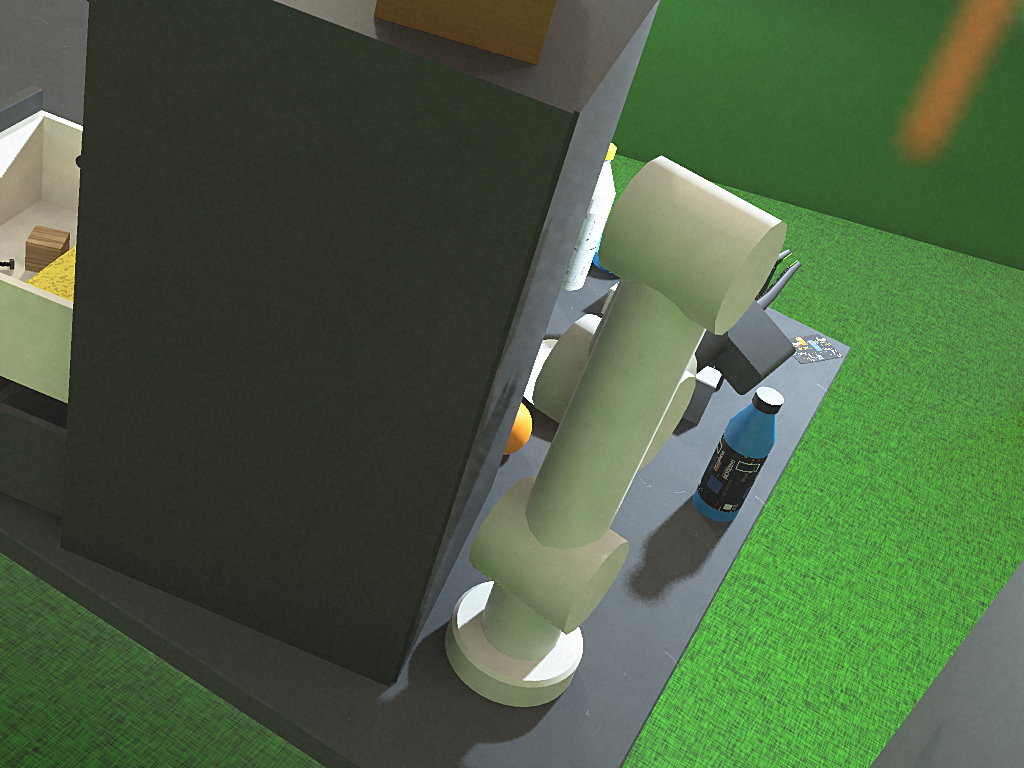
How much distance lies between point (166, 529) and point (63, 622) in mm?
1242

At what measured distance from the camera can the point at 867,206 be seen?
431.6cm

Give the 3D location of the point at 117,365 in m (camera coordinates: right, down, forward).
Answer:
(-0.301, -0.014, 0.899)

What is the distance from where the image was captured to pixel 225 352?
33.94 inches

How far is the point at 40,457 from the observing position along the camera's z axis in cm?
100.8

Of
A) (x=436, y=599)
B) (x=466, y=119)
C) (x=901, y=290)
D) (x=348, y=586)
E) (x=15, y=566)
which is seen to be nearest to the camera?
(x=466, y=119)

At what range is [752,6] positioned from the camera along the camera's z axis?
3928 mm

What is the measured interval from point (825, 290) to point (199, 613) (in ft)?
10.40

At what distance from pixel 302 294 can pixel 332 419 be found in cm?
10.3

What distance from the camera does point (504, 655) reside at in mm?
1021

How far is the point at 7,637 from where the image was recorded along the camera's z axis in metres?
2.02

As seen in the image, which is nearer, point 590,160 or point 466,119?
point 466,119

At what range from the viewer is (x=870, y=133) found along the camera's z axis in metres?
4.15

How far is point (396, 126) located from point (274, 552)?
1.295ft

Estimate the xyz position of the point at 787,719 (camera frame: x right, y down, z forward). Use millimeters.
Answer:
(549, 669, 2345)

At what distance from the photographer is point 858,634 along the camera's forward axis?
2.60m

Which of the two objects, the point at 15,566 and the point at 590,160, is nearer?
the point at 590,160
